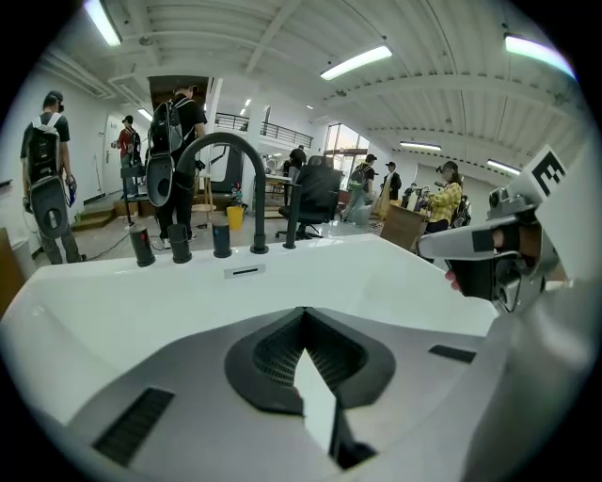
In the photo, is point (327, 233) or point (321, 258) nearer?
point (321, 258)

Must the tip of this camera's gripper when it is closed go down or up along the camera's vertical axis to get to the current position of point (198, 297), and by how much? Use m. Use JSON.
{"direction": "down", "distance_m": 0.094}

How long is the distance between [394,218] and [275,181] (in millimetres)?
2053

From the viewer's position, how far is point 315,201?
1.736 metres

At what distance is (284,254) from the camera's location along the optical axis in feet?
1.343

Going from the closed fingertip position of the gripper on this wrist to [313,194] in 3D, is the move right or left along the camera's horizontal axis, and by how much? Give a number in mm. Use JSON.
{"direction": "right", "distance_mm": 134}

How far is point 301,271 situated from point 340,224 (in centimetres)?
282.8

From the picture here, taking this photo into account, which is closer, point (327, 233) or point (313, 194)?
point (313, 194)

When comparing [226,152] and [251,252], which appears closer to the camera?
[251,252]

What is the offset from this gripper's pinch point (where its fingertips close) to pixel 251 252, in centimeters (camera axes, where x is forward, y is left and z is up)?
(26.5, 14.7, 1.7)

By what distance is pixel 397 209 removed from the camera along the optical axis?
1649mm

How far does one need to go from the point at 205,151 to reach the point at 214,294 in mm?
3253

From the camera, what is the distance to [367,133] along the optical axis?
136.50 inches

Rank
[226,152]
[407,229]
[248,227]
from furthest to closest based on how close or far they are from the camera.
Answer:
1. [226,152]
2. [248,227]
3. [407,229]

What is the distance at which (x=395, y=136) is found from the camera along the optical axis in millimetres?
3068

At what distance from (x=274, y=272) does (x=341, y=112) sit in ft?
14.192

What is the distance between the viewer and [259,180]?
0.315 m

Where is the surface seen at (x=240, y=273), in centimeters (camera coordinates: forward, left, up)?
(34.6, 16.1, -8.8)

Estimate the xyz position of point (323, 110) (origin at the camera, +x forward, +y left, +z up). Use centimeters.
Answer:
(280.1, -51.7, 321.6)

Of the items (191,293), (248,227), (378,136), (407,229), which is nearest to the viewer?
(191,293)

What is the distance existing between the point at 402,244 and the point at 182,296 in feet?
7.002

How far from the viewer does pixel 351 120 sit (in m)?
3.138

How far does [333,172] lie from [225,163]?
2305 millimetres

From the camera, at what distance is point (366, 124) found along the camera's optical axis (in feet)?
10.453

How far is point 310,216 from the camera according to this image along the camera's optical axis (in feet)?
4.868

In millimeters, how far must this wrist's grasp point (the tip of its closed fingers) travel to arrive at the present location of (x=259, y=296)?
342

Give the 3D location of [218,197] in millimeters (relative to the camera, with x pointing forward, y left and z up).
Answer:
(2421, 1592, 807)
